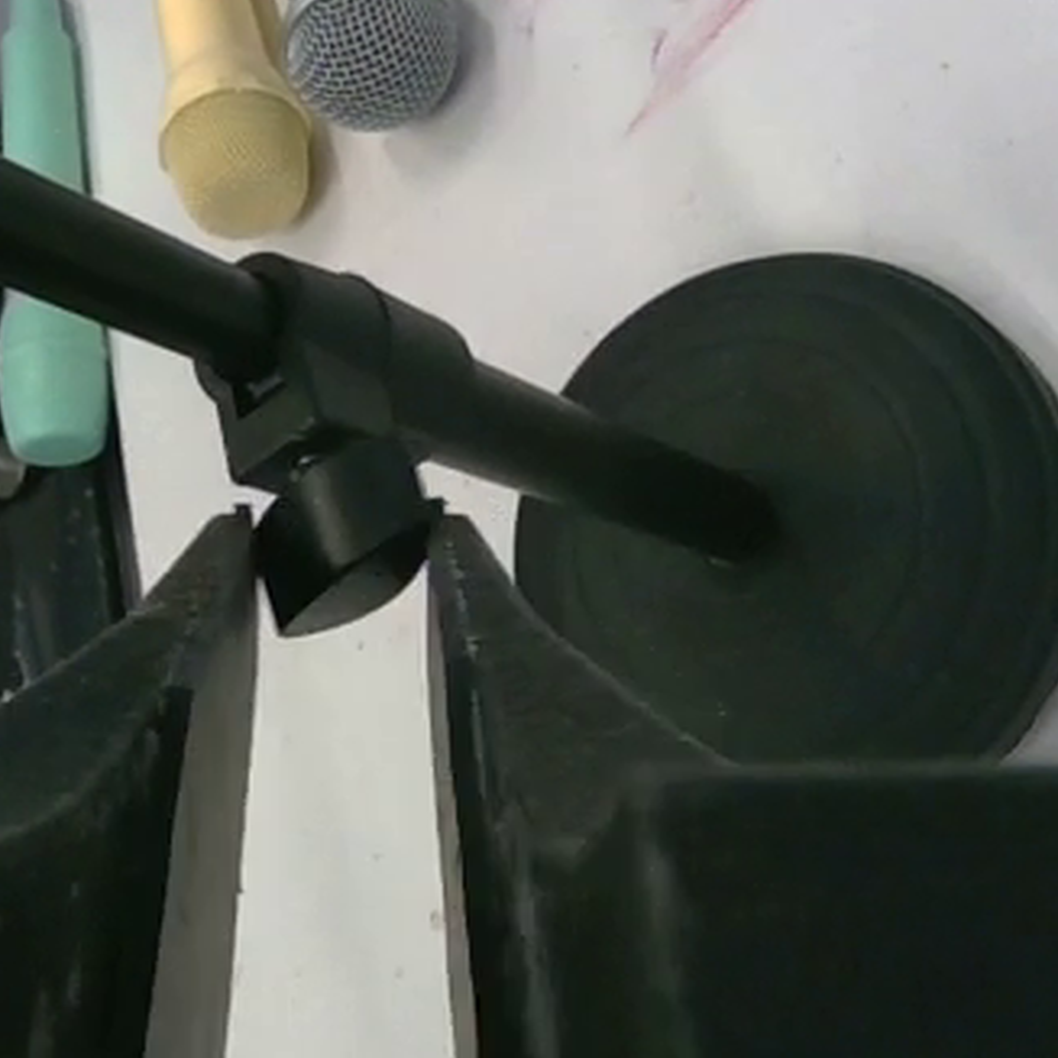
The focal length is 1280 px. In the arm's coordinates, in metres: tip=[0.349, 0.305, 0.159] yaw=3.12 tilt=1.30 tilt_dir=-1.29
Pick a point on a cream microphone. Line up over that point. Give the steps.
Cream microphone: pixel (237, 131)
Spot straight below the gripper: (890, 612)
Offset right in the image ≈ -0.183 m
Offset up in the image ≈ 0.163 m
Image right, in the arm's axes = (cos(yaw), sin(yaw)) = (cos(3.12), sin(3.12)) = (-1.000, 0.022)
Image up, in the arm's axes = (-sin(yaw), cos(yaw)) = (-0.022, -1.000)
Move = offset right × image right + offset up × image up = -0.183 × (-1.000, 0.022) + 0.163 × (-0.022, -1.000) = (0.179, -0.167) m
Target = tip + move = (0.349, 0.305) + (0.179, -0.167) = (0.528, 0.138) m
Distance to move = √(0.179² + (-0.167)²) = 0.245 m
Lined up already (within 0.02 m)? 0.245 ≥ 0.02, so no
